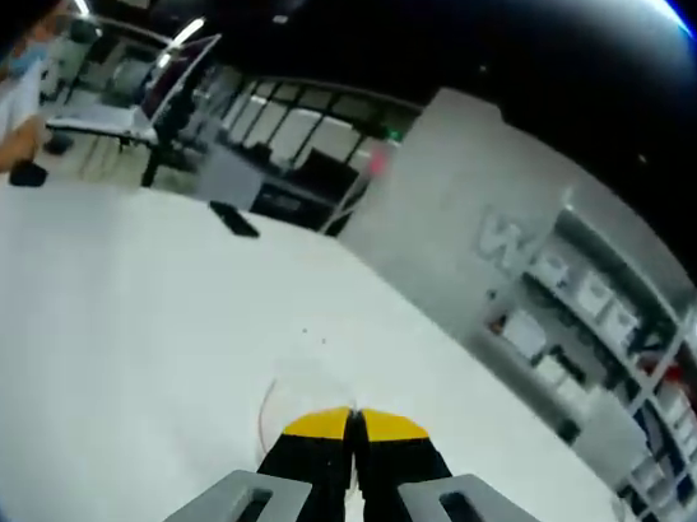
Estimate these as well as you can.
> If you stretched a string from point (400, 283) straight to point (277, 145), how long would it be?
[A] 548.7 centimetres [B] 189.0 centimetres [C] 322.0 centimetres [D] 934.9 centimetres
C
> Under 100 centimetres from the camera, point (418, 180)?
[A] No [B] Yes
A
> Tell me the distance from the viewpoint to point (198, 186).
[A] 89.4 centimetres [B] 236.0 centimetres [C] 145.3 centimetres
B
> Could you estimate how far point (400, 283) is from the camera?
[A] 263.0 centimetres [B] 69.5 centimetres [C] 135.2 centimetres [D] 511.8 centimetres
A
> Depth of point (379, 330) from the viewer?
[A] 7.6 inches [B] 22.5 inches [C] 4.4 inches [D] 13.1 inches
B
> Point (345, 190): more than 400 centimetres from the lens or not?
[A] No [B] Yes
A
